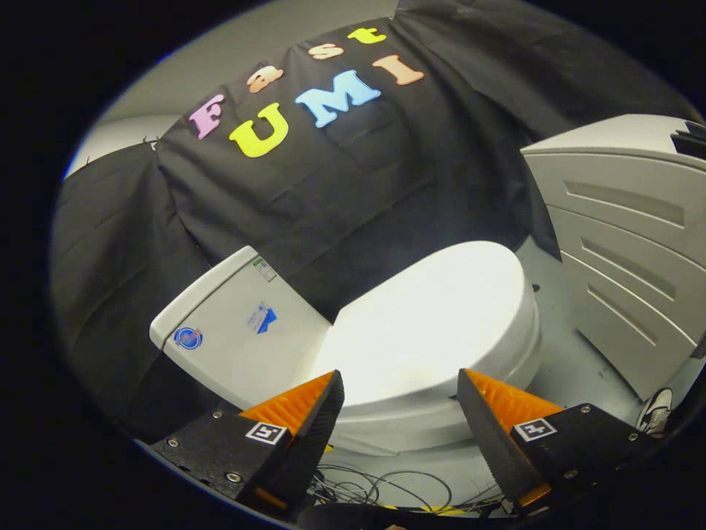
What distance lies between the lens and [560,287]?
0.554 meters

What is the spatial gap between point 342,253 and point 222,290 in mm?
726

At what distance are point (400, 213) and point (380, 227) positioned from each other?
4.19 inches

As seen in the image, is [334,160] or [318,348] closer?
[318,348]

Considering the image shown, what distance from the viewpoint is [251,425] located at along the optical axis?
0.071 metres

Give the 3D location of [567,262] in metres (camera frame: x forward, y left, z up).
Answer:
(0.337, -0.417, 0.012)

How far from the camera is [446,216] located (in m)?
0.960

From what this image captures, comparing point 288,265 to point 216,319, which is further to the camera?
point 288,265

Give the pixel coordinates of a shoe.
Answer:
[656,412]

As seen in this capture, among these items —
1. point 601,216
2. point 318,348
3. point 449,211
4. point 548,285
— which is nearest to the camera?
point 601,216

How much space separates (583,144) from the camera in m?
0.141

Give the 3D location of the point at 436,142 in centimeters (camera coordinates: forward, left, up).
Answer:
(87.3, -32.8, 61.7)

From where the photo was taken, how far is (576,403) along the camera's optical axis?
10.26 inches

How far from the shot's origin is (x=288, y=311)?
1.567 ft

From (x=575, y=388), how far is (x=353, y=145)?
1.225 m

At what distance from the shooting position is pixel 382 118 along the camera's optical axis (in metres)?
0.873

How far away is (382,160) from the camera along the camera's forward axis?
92.7 cm

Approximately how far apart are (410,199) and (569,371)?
91.0cm
